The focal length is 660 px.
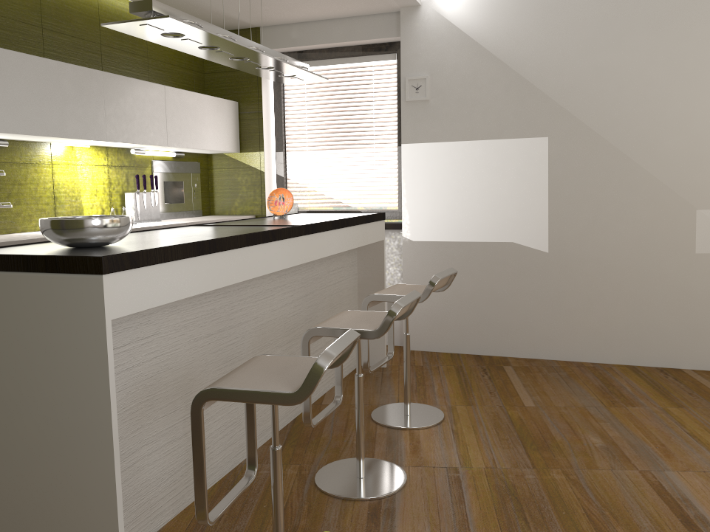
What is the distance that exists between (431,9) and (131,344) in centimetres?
363

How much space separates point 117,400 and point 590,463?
2168 mm

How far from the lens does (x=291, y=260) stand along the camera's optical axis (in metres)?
3.19

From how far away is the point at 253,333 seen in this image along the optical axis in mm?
3278

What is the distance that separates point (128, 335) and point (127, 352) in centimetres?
6

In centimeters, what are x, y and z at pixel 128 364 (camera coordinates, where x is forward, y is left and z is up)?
(237, 82, -36)

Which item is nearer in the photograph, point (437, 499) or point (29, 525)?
point (29, 525)

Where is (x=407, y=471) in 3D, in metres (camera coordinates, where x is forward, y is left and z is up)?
(3.06, -0.24, -0.96)

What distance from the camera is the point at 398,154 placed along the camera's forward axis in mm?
5395

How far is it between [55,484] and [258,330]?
137 cm

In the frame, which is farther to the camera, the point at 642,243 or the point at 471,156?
the point at 471,156

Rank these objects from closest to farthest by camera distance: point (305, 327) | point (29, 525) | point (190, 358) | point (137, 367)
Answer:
point (29, 525) → point (137, 367) → point (190, 358) → point (305, 327)

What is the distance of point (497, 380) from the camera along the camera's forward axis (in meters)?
4.44

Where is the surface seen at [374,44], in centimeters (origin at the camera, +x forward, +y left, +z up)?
(535, -16, 181)

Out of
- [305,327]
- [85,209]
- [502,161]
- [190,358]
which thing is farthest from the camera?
[502,161]

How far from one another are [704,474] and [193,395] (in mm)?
2308

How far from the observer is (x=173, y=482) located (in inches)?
104

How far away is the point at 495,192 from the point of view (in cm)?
492

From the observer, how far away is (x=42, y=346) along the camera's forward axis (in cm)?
204

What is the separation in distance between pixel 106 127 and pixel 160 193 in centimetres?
112

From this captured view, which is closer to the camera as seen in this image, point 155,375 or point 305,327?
point 155,375

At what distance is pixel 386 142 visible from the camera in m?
5.45

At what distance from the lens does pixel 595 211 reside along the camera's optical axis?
470cm
